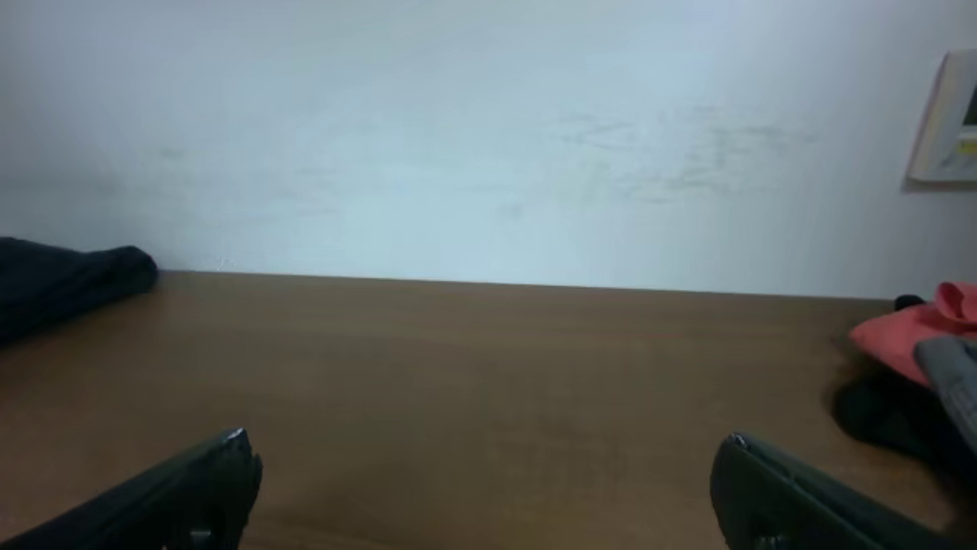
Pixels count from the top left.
<question>Camera view: the grey garment @ (944, 353) left or right of the gripper?</question>
<answer>Relative to my fingers, the grey garment @ (944, 353) is on my right.</answer>
<question>Along the gripper's pointing direction, would the grey garment @ (944, 353) lie beyond a 360 mm advance?</question>
<answer>No.</answer>
